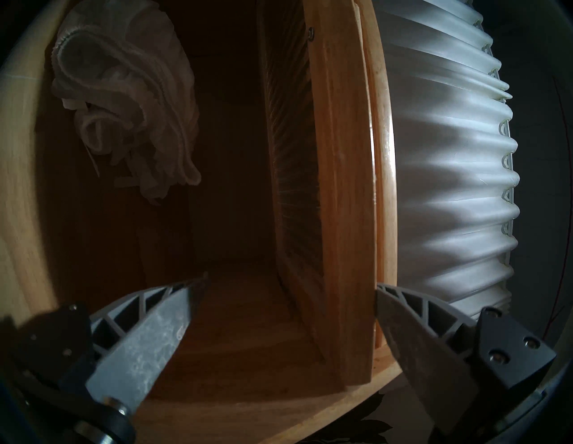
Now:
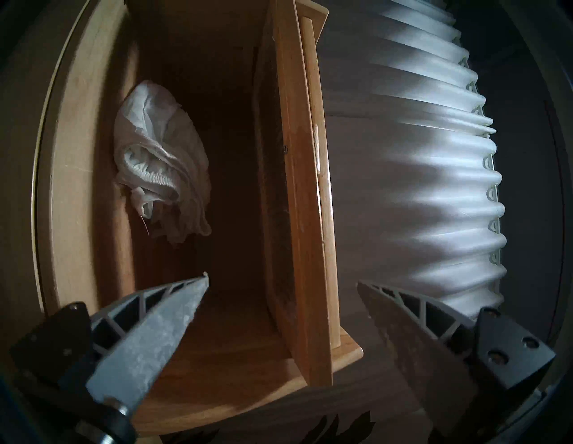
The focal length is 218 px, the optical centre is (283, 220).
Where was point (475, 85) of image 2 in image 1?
[490, 48]
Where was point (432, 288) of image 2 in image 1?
[444, 257]
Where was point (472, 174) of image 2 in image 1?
[489, 139]
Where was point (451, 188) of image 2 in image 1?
[468, 152]
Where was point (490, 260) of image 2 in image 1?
[502, 231]
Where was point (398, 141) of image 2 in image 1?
[415, 98]
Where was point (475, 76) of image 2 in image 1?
[490, 40]
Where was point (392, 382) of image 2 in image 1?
hidden
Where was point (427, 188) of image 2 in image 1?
[444, 151]
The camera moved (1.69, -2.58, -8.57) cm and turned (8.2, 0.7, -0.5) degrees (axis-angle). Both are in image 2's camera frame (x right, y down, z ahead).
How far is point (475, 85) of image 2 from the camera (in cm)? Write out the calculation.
In image 1: (490, 48)
Lens distortion: too large to triangulate
Depth ≈ 140.4 cm
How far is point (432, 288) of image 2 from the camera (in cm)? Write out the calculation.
In image 1: (444, 257)
Lens distortion: too large to triangulate
Depth ≈ 123.8 cm
